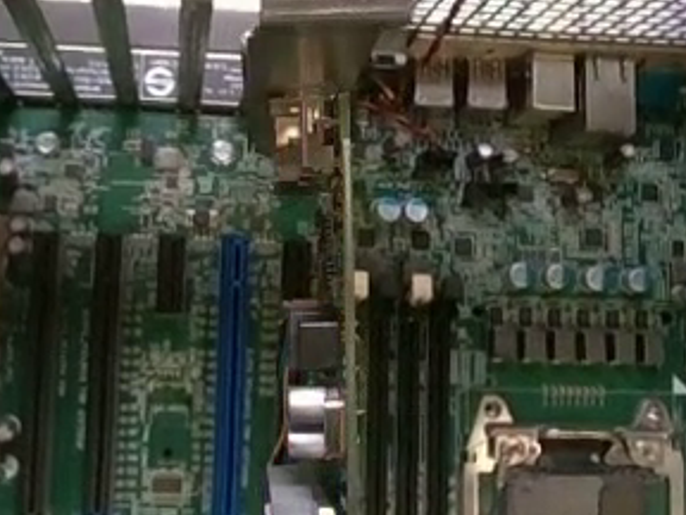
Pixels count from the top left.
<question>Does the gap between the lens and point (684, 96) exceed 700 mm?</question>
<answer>no</answer>
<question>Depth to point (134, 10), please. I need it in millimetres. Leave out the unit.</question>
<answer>215</answer>
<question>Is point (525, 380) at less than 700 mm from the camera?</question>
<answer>yes</answer>
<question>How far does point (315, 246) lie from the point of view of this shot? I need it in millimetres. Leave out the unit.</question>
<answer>315</answer>
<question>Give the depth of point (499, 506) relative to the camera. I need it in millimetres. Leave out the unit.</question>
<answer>320</answer>
